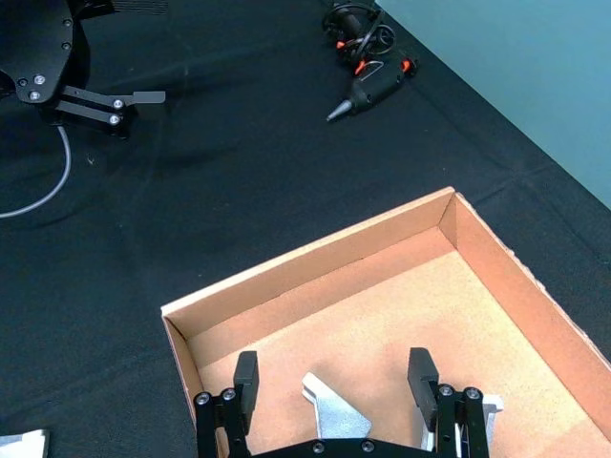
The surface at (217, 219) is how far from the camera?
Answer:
Roughly 0.287 m.
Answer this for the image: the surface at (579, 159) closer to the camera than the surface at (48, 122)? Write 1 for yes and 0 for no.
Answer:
0
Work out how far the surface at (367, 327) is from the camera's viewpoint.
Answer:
Depth: 0.241 m.
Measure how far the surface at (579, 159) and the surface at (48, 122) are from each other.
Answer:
Just about 0.393 m.
